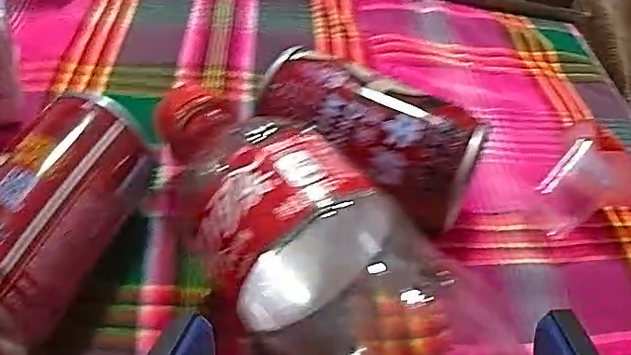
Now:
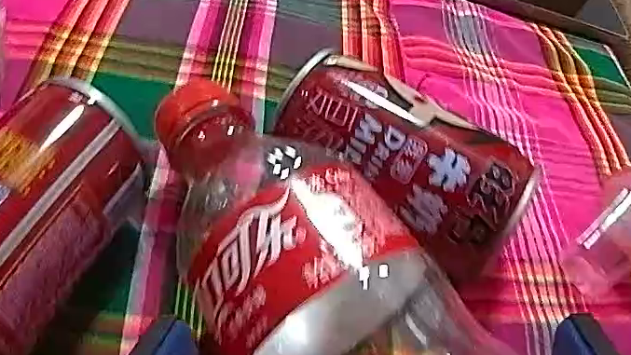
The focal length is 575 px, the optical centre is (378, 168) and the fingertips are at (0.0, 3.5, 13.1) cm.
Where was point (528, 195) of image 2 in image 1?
[476, 145]
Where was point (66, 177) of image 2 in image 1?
[84, 165]
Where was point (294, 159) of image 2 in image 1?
[267, 130]
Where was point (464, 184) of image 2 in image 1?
[418, 141]
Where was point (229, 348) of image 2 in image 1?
[226, 285]
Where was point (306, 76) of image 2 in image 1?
[277, 70]
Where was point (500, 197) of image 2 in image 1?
[451, 147]
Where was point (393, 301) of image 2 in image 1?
[371, 247]
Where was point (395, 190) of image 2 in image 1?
[359, 151]
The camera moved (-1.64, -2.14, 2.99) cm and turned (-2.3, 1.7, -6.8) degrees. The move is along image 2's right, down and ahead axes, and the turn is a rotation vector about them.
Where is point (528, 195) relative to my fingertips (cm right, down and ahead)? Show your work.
Same point in image 1: (476, 145)
Lens distortion: small
With the camera's turn undone = (476, 145) rotated by (2.3, -1.7, 6.8) degrees = (462, 133)
Disparity in x = 462 - 528 = -66 px
Pixels from centre = 462 - 378 = 84 px
Depth = (focal length * move right - pixels from centre * move ahead) / disparity = (575 * (-1.64) - 84 * 2.99) / (-66) = (-943 - 251.16) / (-66) = -1194.16 / (-66) = 18.1 cm
Right of the camera = (x - centre x) * depth / focal length = (528 - 378) * 18.1 / 575 = 4.7 cm
Down from the camera = (y - centre y) * depth / focal length = (195 - 168) * 18.1 / 575 = 0.8 cm
From the fingertips = (right, down, depth) - fingertips = (4.7, 0.8, 18.1) - (0.0, 3.5, 13.1) = (4.7, -2.7, 5.0) cm
Between the fingers? no
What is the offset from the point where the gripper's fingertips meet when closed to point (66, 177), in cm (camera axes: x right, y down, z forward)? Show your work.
Same point in image 1: (84, 165)
Lens distortion: large, but it mostly cancels out here
With the camera's turn undone = (84, 165) rotated by (2.3, -1.7, 6.8) degrees = (65, 105)
Disparity in y = 105 - 177 = -72 px
Pixels from centre = 105 - 168 = -63 px
Depth = (focal length * move down - pixels from centre * move ahead) / disparity = (575 * (-2.14) - (-63) * 2.99) / (-72) = (-1230.5 - (-188.37)) / (-72) = -1042.13 / (-72) = 14.5 cm
Right of the camera ~ -8.8 cm
Down from the camera ~ 0.2 cm
From the fingertips = (right, down, depth) - fingertips = (-8.8, 0.2, 14.5) - (0.0, 3.5, 13.1) = (-8.8, -3.3, 1.4) cm
Between the fingers? no
